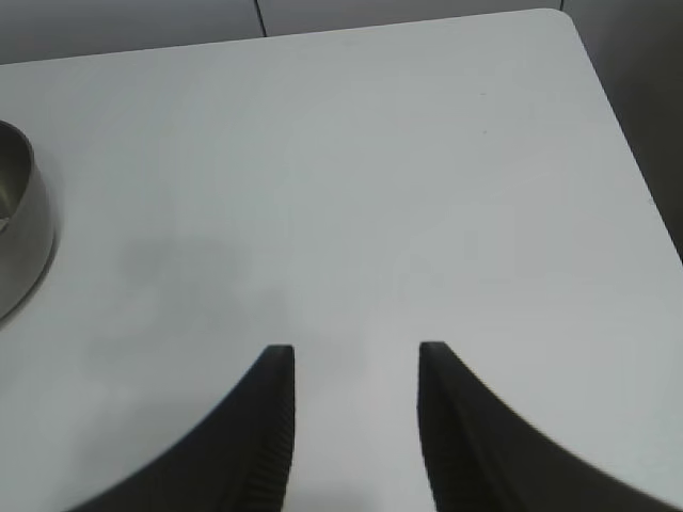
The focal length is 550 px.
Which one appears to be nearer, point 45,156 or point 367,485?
point 367,485

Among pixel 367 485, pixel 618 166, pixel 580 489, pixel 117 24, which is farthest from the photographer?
pixel 117 24

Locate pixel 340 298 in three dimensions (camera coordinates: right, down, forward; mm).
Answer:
(-3, 36, 360)

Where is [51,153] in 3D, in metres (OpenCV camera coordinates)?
(-0.253, -0.079, 0.477)

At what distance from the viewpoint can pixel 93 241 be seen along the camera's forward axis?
408mm

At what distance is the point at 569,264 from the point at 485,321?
0.244ft

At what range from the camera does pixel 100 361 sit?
34.2 cm

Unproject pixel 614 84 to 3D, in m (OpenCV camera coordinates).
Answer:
(0.330, -0.196, 0.679)

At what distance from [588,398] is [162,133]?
15.33 inches

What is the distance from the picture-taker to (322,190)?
0.425 meters

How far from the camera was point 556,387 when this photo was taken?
31.1cm

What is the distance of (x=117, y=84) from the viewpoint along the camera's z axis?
0.537 metres

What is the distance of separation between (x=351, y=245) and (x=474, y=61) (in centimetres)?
25.0

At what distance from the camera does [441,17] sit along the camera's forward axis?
61.2 centimetres

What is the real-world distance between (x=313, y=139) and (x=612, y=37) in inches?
15.99

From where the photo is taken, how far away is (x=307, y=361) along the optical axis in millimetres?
332

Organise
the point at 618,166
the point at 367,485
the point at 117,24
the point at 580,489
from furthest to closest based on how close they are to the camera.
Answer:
the point at 117,24, the point at 618,166, the point at 367,485, the point at 580,489

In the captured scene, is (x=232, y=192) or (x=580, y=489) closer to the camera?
(x=580, y=489)

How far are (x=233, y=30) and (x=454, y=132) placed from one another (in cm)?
29.6

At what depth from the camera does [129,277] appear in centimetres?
38.3

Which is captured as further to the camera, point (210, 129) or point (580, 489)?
point (210, 129)

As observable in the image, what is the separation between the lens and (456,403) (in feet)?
0.298
